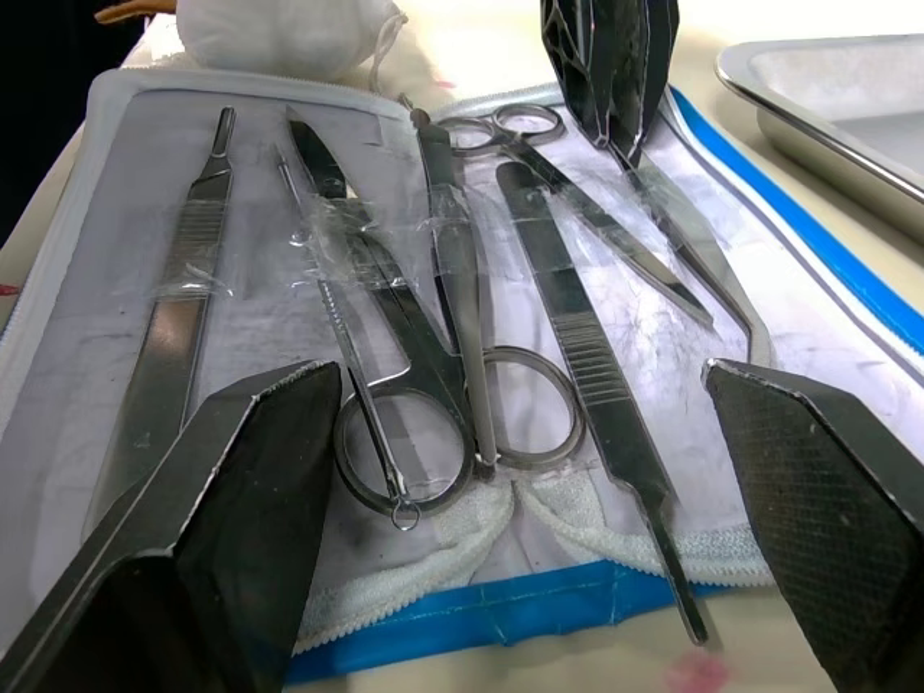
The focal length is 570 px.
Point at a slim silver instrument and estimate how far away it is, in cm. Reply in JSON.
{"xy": [155, 404], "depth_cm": 9.7}
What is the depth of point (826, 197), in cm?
17.9
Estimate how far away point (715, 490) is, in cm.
9.9
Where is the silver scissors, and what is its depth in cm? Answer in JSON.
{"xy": [506, 140], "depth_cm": 18.1}
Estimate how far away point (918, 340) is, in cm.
12.0
